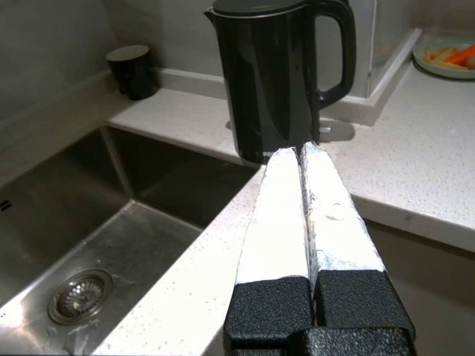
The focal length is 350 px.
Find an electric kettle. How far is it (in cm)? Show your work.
Position in the image: (274, 80)
Opposite edges: (224, 84), (356, 53)
Apparent span = √((356 - 224)² + (84 - 53)²) = 136 px
Real span ≈ 18.9 cm
Depth = focal length · real span / apparent span = 350 · 18.9 / 136 = 48.6 cm
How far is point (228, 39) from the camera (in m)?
0.46
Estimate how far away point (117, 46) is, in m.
0.84
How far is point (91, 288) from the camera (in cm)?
66.4
